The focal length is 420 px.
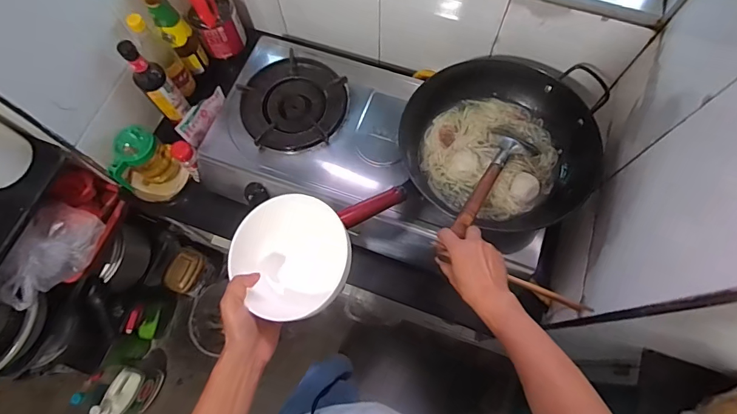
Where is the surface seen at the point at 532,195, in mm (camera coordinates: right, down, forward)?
(297, -20, 759)

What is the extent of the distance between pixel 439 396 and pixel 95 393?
1.098m

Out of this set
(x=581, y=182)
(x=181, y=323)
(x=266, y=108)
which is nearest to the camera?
(x=581, y=182)

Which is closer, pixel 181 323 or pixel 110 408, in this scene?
pixel 110 408

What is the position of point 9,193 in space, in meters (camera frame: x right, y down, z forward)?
(-0.730, -0.028, 0.838)

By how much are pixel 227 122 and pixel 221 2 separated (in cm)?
29.0

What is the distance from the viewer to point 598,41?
3.177 ft

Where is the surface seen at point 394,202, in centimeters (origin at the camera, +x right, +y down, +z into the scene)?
(4.2, -0.8, 67.9)

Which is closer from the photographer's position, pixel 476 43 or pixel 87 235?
pixel 87 235

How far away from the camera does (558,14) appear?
0.759m

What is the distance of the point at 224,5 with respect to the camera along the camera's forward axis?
0.966 m

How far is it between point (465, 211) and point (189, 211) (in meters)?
0.949

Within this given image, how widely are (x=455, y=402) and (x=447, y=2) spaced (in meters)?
1.220

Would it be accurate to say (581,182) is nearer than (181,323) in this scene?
Yes

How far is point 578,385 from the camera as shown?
43.5cm

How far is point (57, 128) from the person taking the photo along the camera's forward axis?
819 millimetres

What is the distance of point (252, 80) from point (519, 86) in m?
0.570

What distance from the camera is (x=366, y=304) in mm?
1362

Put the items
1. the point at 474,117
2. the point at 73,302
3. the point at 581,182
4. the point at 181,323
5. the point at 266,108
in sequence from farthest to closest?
the point at 181,323 → the point at 73,302 → the point at 266,108 → the point at 474,117 → the point at 581,182

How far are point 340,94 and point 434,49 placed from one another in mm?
388

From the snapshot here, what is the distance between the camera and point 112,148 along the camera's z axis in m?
0.883

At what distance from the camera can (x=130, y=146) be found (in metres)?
0.856

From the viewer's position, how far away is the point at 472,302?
1.803ft
